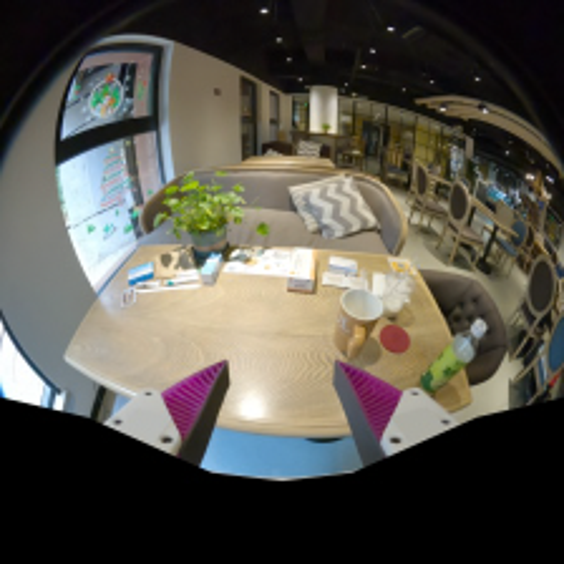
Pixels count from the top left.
(1) Depth estimate for the leafy green plant located at (x=202, y=210), please. Measure in metres.
Solution: 0.620
(2) Depth comparison between the pale wooden tabletop located at (x=240, y=328) and the grey rectangular box located at (x=303, y=268): which is farther?
Solution: grey rectangular box
(3) Say the depth of the shallow round dish located at (x=394, y=338). Measure in metres.
Solution: 0.495
(4) For point (x=456, y=278) and the zigzag-patterned cushion located at (x=331, y=205), whose distance to the camera is larger?
Solution: zigzag-patterned cushion located at (x=331, y=205)
(5) Can you tell me which is farther away, point (x=356, y=177) or point (x=225, y=154)?
Solution: point (x=225, y=154)
(6) Camera-to-point (x=406, y=245) range in metres?
Solution: 2.330
